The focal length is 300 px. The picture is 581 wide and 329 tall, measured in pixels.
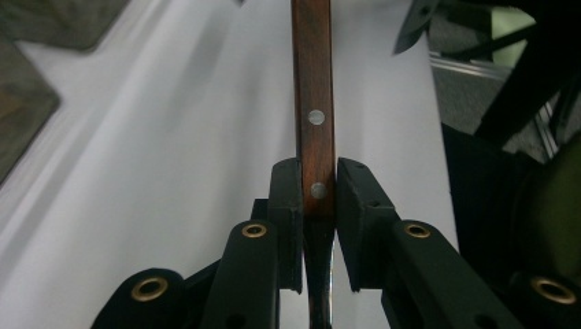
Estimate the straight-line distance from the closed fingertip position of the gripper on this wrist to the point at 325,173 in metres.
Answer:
0.022

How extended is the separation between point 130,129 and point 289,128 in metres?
0.103

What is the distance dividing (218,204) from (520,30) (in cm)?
113.4

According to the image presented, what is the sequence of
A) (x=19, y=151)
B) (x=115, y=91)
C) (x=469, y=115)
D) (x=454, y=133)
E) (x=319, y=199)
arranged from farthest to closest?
(x=469, y=115)
(x=454, y=133)
(x=115, y=91)
(x=19, y=151)
(x=319, y=199)

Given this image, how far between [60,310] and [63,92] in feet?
0.454

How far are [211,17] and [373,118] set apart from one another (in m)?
0.160

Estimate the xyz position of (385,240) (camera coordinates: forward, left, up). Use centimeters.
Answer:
(7.1, -2.3, -1.8)

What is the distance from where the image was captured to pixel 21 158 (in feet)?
0.564

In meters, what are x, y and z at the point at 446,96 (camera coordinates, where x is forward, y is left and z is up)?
(0.976, -0.513, 0.224)

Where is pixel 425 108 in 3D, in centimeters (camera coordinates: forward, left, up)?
(22.4, -10.2, 4.2)

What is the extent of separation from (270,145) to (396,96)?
10.7 centimetres

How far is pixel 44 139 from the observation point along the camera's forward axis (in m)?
0.180

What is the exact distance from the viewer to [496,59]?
1.090 meters

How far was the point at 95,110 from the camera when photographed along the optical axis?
0.637 ft

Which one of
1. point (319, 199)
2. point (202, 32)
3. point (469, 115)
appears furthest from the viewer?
point (469, 115)

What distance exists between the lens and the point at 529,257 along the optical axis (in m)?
0.209

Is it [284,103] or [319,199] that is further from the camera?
[284,103]

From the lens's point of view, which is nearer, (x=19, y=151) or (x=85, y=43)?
(x=19, y=151)

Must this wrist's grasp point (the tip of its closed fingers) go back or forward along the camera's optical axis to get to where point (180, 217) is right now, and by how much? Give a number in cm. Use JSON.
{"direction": "forward", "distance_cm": 5.3}

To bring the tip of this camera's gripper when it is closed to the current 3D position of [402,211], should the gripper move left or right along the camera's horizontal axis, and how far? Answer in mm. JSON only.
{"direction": "right", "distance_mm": 59}

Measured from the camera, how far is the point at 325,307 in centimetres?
8.6

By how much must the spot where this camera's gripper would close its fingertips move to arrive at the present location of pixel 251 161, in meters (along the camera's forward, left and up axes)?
(0.075, 0.034, 0.010)

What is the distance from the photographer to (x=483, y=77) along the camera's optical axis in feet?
3.418

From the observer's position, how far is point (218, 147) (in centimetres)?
19.0

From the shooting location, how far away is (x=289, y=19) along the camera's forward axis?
0.259m

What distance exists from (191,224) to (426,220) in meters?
0.139

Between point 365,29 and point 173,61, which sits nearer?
point 173,61
